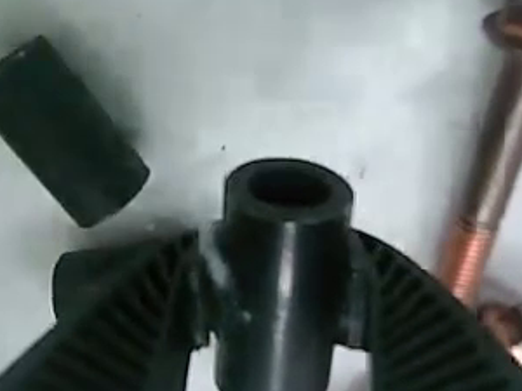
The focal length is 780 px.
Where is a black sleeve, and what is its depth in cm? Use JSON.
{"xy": [282, 322], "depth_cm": 11.9}
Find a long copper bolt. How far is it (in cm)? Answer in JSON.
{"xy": [508, 132], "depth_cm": 14.6}
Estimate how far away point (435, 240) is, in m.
0.167
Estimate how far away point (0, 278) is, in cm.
17.5
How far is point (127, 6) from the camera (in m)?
0.145
